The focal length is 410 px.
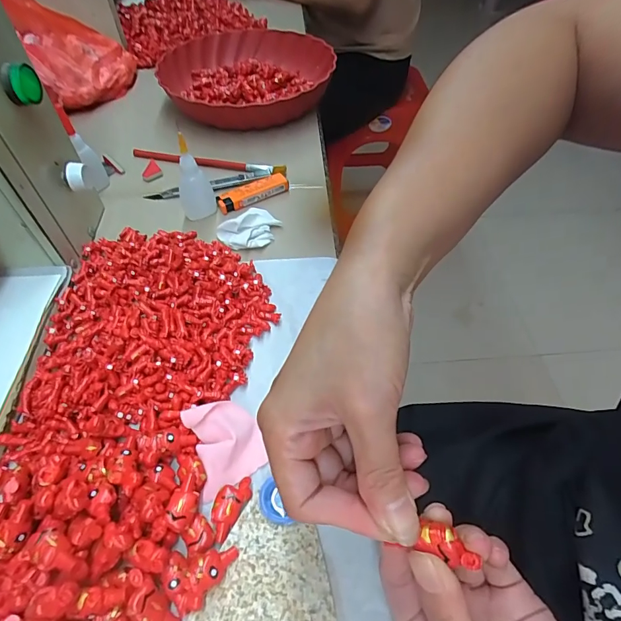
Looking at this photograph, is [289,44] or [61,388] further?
[289,44]

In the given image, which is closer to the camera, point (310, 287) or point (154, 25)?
point (310, 287)

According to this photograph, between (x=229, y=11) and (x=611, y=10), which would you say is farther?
(x=229, y=11)

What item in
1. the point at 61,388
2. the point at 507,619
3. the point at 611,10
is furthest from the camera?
the point at 61,388

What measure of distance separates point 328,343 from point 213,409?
15.0 cm

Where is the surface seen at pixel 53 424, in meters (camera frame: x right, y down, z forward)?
(-0.180, 0.080, 0.284)

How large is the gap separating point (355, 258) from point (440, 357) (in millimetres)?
1079

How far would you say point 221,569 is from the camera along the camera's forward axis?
0.23m

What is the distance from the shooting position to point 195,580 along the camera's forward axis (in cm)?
21.7

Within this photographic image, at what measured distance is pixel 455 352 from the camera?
1.17 metres

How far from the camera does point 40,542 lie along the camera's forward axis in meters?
0.21

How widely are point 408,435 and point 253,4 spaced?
0.94 meters

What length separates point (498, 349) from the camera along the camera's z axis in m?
1.17

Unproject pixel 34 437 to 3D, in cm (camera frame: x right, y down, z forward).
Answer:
(-19.0, 8.8, 28.1)

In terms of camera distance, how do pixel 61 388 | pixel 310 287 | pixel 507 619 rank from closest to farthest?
pixel 507 619 → pixel 61 388 → pixel 310 287

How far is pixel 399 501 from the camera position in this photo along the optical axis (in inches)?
6.31

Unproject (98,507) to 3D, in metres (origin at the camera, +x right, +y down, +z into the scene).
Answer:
(-0.120, 0.112, 0.231)

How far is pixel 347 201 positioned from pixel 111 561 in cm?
139.1

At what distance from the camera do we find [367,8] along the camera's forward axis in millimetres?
835

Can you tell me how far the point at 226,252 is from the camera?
15.24 inches

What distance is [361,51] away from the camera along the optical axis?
936mm

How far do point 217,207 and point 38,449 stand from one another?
277 mm

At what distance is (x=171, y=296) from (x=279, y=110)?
29.0cm
